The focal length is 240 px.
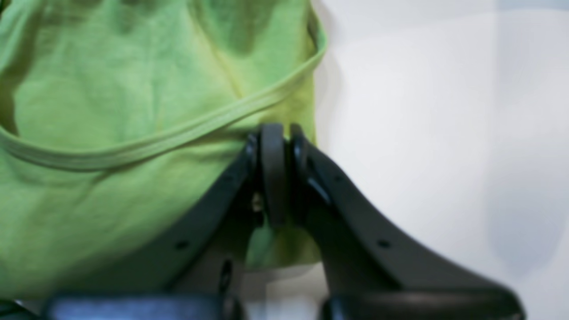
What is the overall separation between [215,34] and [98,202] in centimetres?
11.0

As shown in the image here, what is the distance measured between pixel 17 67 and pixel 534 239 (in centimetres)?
33.4

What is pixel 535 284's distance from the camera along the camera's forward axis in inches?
6.11

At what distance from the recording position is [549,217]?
0.16 metres

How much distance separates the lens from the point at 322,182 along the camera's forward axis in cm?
8.0

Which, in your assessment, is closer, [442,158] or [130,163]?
[130,163]

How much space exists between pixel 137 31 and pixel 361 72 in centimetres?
14.6

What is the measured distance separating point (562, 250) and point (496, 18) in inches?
6.91

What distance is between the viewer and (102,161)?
0.399 feet

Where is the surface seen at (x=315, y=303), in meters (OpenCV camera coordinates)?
(0.019, 0.087, 0.148)

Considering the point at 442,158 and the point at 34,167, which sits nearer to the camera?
the point at 34,167

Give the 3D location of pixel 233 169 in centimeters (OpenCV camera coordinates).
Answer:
(-1.9, 0.3, 8.9)

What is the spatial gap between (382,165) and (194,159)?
0.12 meters

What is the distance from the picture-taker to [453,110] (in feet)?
0.57

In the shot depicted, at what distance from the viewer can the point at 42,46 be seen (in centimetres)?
13.7

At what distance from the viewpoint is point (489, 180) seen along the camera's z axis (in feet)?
0.54

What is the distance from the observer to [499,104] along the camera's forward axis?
175 millimetres

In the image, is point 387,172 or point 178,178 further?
point 387,172

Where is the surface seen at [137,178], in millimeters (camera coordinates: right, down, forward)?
(-74, 9, 122)

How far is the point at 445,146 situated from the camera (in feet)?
0.55

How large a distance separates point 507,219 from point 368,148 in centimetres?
10.4
